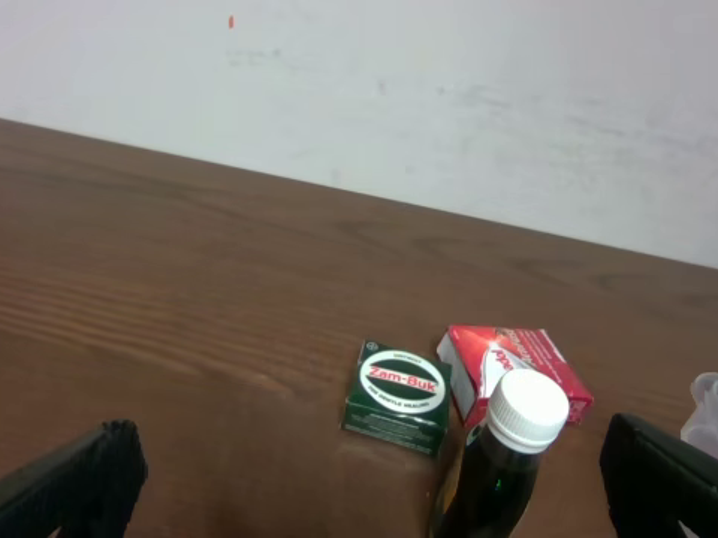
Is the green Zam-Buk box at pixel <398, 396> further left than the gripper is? No
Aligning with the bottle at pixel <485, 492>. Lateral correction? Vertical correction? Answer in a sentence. The move is 2.1 in to the right and 4.0 in down.
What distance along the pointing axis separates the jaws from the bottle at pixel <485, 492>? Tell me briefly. Estimated 2.8 in.
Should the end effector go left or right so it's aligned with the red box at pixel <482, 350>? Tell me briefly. Right.
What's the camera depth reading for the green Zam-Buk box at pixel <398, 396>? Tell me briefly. Roughly 11.7 in from the viewpoint.
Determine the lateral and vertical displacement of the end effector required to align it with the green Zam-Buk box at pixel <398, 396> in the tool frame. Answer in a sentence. The gripper should go 0.9 in to the right and 5.0 in down.
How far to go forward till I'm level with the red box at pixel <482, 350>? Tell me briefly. Estimated 8.1 in.
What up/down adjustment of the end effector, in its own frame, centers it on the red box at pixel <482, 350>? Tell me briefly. The gripper should go 4.9 in down.
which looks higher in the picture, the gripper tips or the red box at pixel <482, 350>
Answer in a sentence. In the picture, the red box at pixel <482, 350> appears higher than the gripper tips.
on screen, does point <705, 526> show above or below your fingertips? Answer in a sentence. Point <705, 526> appears below the fingertips in the 2D image.
